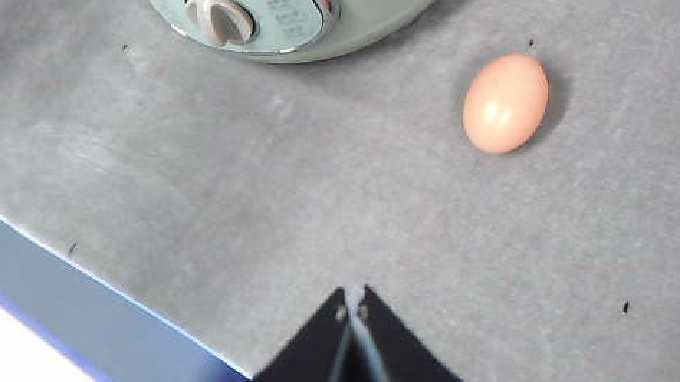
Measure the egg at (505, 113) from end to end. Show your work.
True span ≈ 5.3 cm
Edge pixels: (505, 56), (505, 151)
Span in pixels = 151 − 56 = 95 px
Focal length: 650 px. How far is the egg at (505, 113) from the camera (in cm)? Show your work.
Distance from the camera = focal length × true span ÷ span in pixels = 650 × 5.3 ÷ 95 = 36.3 cm
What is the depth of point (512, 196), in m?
0.369
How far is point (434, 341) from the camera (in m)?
0.354
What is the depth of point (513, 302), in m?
0.348
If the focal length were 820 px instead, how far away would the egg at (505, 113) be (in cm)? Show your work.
Distance from the camera = focal length × true span ÷ span in pixels = 820 × 5.3 ÷ 95 = 45.7 cm
